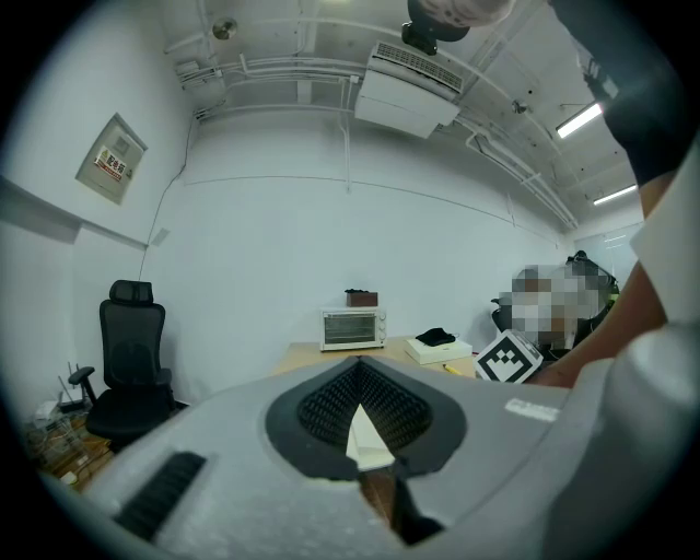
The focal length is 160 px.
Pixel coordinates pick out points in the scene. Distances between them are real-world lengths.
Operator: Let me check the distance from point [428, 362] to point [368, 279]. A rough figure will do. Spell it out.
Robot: Seventy-five centimetres.
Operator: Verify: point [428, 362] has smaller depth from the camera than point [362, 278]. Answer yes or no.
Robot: Yes.
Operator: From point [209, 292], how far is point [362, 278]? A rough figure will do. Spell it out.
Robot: One hundred twenty-one centimetres.
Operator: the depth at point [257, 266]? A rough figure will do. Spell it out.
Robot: One hundred thirteen centimetres.
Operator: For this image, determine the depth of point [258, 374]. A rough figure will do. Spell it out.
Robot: One hundred four centimetres.
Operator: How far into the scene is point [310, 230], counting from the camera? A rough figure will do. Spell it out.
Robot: One hundred twenty-five centimetres.
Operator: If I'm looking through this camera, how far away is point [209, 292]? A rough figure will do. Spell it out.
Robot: One hundred three centimetres.
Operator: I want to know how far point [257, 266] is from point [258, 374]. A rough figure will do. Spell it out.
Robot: Eighty-three centimetres.
